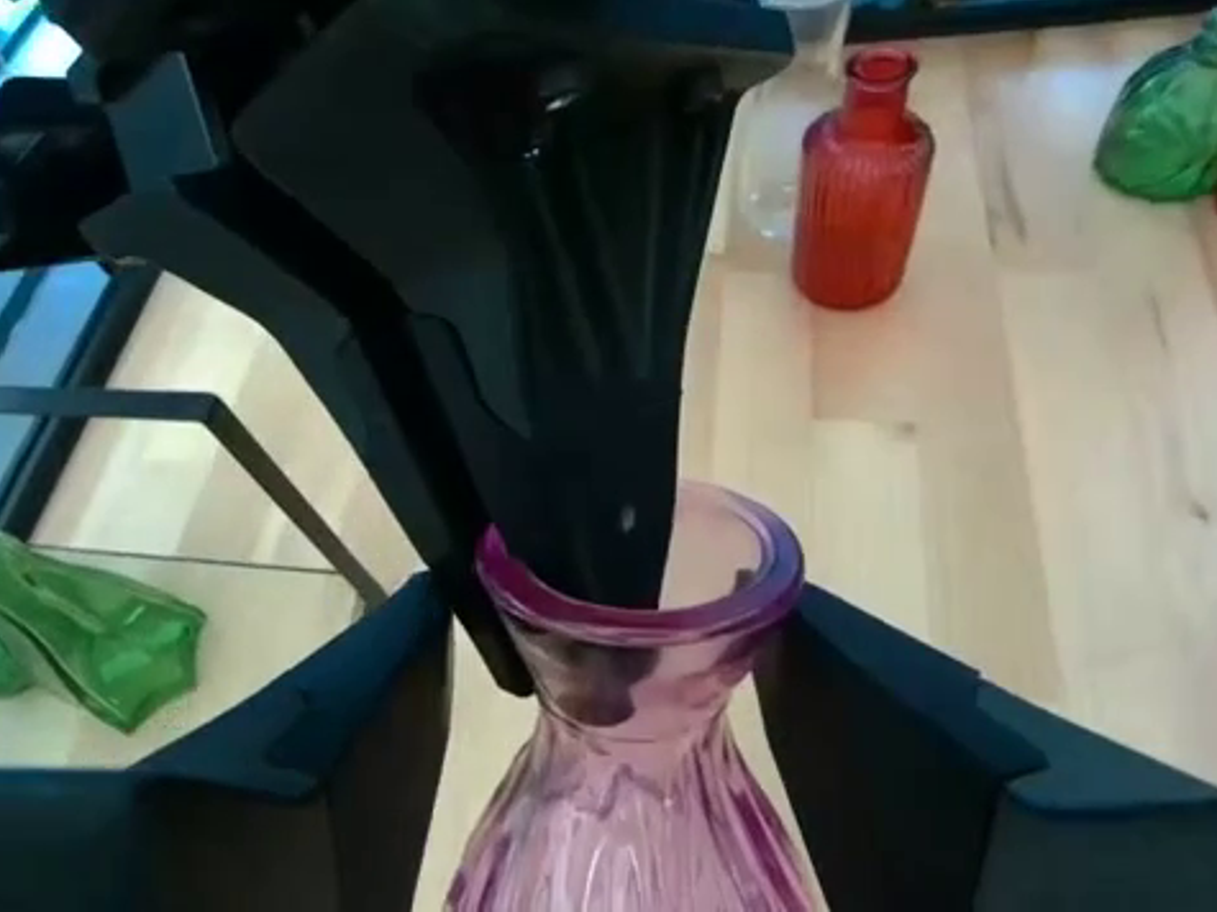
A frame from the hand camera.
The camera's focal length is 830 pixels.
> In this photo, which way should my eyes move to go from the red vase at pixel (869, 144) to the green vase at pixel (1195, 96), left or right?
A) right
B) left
A) right
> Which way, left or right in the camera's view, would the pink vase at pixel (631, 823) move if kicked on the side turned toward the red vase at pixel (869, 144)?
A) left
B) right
A) left
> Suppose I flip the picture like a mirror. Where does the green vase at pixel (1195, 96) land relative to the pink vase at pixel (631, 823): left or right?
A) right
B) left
B) left
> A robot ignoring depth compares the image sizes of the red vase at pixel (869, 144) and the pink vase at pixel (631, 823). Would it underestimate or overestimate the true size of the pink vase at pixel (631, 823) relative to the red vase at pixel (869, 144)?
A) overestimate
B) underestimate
A) overestimate
